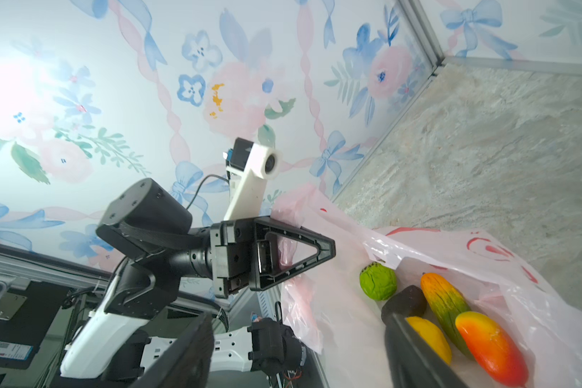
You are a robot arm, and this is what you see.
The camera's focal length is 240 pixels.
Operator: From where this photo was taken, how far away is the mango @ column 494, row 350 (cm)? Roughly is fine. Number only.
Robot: 29
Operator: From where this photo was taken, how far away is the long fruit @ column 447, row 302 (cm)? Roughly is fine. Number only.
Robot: 36
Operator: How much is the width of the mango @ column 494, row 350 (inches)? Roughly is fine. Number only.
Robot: 2
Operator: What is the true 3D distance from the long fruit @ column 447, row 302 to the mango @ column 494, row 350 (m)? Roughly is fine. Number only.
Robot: 0.08
